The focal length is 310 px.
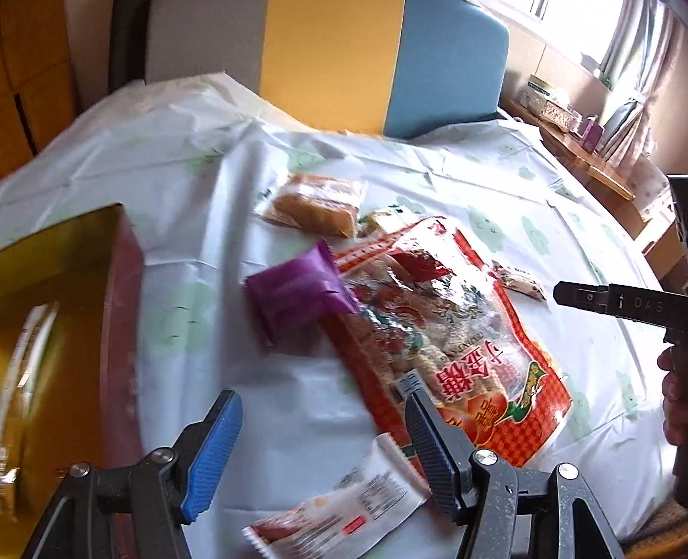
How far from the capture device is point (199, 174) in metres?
0.284

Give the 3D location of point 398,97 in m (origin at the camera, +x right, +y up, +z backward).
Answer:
(0.169, 0.548, -0.785)

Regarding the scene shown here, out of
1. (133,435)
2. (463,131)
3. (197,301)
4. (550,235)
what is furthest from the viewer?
(463,131)

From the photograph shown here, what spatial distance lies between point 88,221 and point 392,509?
28.3 cm

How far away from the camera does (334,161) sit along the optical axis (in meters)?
0.328

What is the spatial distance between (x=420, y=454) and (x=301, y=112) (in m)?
0.905

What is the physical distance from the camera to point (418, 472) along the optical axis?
5.37 inches

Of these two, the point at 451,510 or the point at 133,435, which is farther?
the point at 133,435

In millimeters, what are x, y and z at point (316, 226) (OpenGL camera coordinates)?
(-22, 44, -248)

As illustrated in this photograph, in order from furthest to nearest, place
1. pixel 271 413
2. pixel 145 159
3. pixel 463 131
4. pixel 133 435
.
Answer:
1. pixel 463 131
2. pixel 145 159
3. pixel 271 413
4. pixel 133 435

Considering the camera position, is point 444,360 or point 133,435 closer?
point 133,435

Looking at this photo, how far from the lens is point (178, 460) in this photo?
0.063 m

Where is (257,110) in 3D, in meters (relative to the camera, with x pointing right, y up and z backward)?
(-0.198, 0.418, -0.637)

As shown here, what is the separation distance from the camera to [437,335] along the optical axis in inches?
7.17

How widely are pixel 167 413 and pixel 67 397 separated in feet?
0.277

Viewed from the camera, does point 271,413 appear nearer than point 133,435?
No

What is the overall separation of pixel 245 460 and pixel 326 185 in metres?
0.224

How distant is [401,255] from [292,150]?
0.633 ft

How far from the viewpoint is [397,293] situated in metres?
0.197

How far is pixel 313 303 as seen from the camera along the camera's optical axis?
0.579ft

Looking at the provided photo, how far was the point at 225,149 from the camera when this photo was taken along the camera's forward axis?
316 mm

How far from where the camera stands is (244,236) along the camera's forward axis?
0.231 m

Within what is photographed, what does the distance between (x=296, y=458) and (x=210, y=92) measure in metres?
0.668
